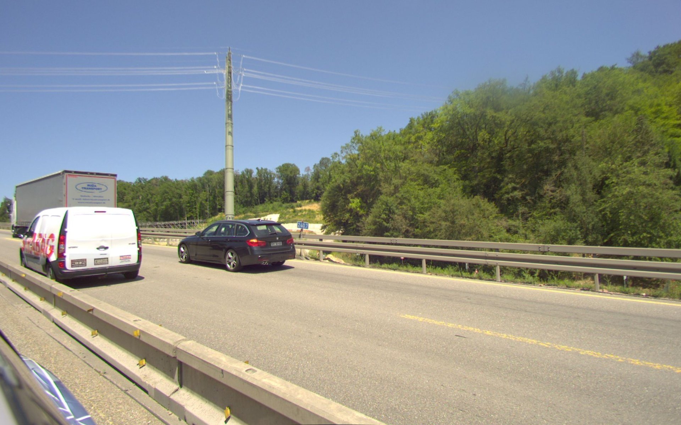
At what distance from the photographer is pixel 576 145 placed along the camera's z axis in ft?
144

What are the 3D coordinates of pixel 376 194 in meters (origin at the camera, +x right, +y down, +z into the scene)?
(7.26, -2.91, 61.68)

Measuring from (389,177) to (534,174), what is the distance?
67.4 feet

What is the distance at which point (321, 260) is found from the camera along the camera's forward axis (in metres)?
9.38

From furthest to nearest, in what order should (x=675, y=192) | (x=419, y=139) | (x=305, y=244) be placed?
1. (x=419, y=139)
2. (x=675, y=192)
3. (x=305, y=244)

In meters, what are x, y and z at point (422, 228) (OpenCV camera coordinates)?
(11.29, 2.15, 45.96)

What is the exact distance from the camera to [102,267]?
21.5 feet

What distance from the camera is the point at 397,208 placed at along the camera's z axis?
51912 millimetres

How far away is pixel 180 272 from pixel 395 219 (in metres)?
42.4

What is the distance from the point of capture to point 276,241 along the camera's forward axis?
345 inches

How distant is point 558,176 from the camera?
47.5 metres

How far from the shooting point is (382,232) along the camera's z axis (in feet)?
174

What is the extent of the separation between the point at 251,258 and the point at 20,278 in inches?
182

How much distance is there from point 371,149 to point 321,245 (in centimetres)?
5087

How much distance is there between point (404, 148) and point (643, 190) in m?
40.5

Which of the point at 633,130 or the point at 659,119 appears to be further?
the point at 659,119

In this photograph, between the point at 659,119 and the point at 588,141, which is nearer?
the point at 588,141

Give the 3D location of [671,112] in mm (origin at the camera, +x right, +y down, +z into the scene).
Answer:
(43407, -12354, 45650)

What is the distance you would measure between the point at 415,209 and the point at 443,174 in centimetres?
674

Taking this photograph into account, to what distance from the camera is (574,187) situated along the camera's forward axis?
36.1 meters

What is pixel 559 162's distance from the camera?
50432mm

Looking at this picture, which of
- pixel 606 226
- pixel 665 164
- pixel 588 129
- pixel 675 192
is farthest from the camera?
pixel 588 129

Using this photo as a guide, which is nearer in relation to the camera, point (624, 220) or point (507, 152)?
point (624, 220)
